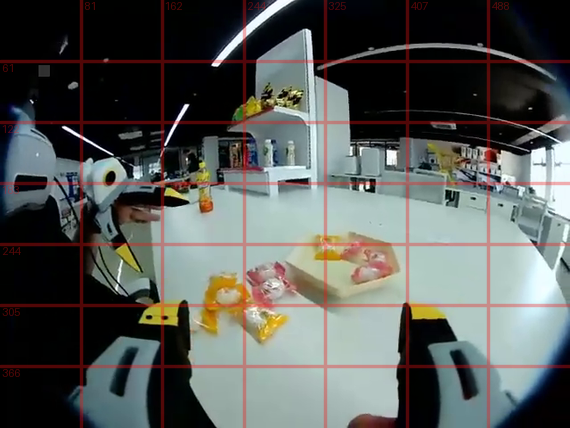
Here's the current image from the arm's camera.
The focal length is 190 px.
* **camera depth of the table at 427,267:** 30.2 cm
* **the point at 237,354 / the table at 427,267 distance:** 37.0 cm
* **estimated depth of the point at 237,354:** 16.3 cm
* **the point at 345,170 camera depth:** 274.6 cm
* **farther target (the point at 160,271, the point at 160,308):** the point at 160,271
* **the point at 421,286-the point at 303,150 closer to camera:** the point at 421,286
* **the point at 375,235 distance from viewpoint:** 48.0 cm
